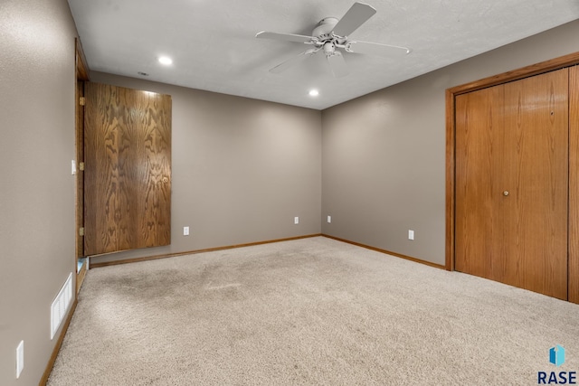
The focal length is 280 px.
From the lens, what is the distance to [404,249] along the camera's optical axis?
373 cm

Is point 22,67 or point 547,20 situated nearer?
point 22,67

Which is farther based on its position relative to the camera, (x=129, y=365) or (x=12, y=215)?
(x=129, y=365)

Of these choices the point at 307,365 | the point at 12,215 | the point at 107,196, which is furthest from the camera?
the point at 107,196

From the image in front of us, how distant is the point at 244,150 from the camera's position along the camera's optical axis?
14.5 feet

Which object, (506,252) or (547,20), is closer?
(547,20)

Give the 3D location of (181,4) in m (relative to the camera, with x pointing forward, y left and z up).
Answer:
(2.08, 0.80, 1.40)

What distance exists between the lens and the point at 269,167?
4672 millimetres

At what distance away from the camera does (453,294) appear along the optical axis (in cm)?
256

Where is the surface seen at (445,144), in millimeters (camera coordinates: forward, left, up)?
(3264, -1816, 568)

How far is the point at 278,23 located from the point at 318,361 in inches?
98.1

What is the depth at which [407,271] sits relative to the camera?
10.5 feet

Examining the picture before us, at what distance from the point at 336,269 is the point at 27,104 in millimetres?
2943

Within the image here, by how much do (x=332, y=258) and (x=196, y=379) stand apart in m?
2.50

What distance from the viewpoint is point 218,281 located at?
2.89 meters

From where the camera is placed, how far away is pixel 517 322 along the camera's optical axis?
80.6 inches

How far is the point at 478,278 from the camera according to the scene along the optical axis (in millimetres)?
2973

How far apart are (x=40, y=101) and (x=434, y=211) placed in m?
3.68

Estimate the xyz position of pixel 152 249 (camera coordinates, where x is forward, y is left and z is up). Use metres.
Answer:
(3.73, 1.82, -0.76)

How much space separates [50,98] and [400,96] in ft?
12.0

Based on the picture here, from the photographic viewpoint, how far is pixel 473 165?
305 cm

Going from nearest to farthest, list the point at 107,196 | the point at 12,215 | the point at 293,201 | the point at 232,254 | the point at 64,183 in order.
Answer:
the point at 12,215 < the point at 64,183 < the point at 107,196 < the point at 232,254 < the point at 293,201

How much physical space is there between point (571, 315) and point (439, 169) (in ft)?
5.73
